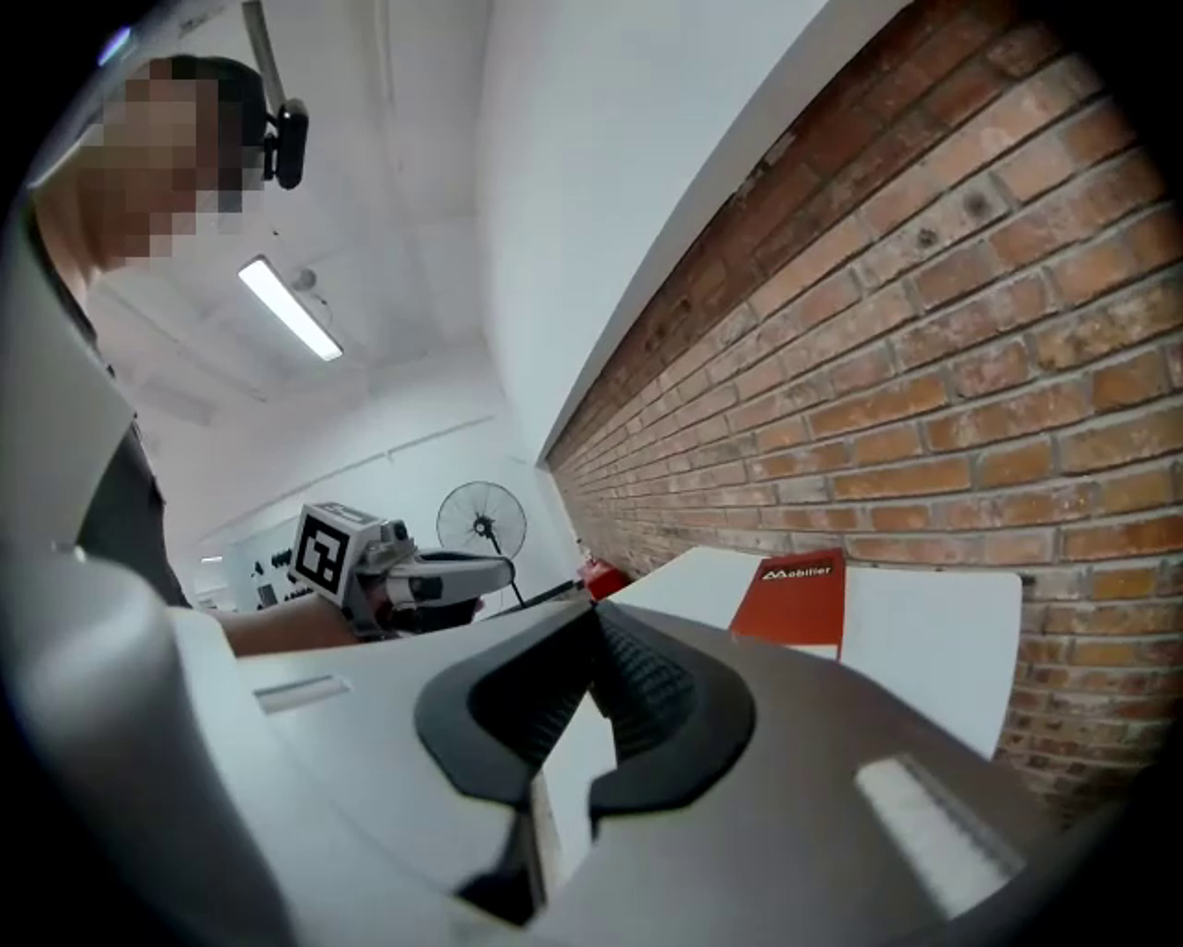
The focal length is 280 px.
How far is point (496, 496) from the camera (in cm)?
244.9
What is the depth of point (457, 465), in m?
2.809
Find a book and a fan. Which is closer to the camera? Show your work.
Book: pixel (795, 603), depth: about 36.5 cm
Fan: pixel (477, 515), depth: about 237.3 cm
Comparison: 36.5 < 237.3
Closer: book
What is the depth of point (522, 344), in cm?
152.7
